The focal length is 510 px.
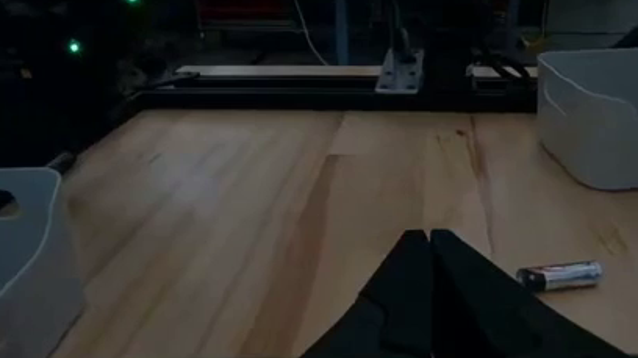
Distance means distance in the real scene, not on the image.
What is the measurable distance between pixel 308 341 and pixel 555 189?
9.47 inches

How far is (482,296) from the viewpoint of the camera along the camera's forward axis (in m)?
0.071

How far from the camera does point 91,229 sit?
1.314ft

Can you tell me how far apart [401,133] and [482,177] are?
0.119m

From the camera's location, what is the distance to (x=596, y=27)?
3.365m

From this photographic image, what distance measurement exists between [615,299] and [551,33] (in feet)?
11.632

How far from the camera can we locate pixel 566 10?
3.838m

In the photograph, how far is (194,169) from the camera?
1.565ft

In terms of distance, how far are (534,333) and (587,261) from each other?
269mm

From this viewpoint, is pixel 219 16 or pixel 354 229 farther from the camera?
pixel 219 16

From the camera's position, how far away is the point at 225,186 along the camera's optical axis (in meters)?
0.444

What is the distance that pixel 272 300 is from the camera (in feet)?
1.020

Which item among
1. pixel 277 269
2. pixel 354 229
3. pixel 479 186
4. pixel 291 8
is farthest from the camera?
pixel 291 8

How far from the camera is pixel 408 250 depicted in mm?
92

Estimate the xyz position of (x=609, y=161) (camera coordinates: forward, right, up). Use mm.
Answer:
(375, 230, 13)

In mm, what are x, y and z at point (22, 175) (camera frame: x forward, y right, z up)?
(299, -161, 2)

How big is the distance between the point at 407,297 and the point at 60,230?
0.263 metres

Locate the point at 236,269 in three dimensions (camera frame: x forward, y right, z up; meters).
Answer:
(0.341, -0.052, -0.059)

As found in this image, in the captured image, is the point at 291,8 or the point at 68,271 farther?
the point at 291,8

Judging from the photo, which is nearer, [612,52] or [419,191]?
[419,191]

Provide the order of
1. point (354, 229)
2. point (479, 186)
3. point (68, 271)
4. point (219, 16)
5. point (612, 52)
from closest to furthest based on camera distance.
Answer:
point (68, 271) → point (354, 229) → point (479, 186) → point (612, 52) → point (219, 16)

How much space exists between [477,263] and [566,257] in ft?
0.894

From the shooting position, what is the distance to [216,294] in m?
0.321
